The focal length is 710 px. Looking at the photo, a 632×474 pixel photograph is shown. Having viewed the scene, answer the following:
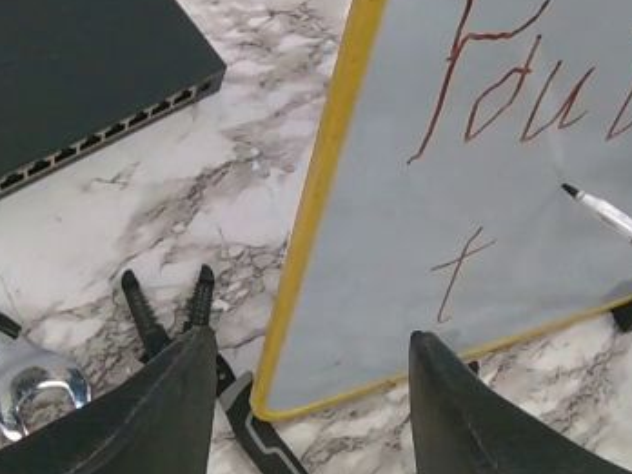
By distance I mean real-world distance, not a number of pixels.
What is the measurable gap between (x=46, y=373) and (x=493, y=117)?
0.766ft

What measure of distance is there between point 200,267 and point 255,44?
0.152 metres

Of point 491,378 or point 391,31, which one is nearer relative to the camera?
point 391,31

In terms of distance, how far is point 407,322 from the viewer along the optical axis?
0.316 m

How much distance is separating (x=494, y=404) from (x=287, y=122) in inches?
13.55

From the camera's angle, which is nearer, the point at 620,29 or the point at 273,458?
the point at 620,29

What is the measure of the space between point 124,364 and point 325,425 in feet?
0.348

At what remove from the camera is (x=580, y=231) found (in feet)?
1.040

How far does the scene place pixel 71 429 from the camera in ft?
0.307

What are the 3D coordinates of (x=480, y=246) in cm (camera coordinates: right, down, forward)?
(6.7, 0.4, 28.6)

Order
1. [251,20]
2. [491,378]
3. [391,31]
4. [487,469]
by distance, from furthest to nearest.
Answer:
1. [251,20]
2. [491,378]
3. [391,31]
4. [487,469]

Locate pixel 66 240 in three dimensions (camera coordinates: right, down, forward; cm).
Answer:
(-12.5, 0.2, 36.2)

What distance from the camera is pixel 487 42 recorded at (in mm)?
188

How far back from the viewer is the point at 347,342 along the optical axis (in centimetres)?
30.4

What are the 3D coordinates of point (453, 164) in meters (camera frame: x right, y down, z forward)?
(0.044, -0.023, 0.229)

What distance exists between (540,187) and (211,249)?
7.25 inches

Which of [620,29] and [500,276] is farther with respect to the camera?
[500,276]

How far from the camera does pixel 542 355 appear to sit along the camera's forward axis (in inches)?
16.62

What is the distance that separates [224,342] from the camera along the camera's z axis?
367 millimetres

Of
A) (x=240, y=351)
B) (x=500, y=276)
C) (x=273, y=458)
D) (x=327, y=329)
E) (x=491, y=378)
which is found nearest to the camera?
(x=327, y=329)

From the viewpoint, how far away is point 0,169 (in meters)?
0.343

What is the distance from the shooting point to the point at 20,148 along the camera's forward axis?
349 mm

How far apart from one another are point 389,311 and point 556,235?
3.25 inches
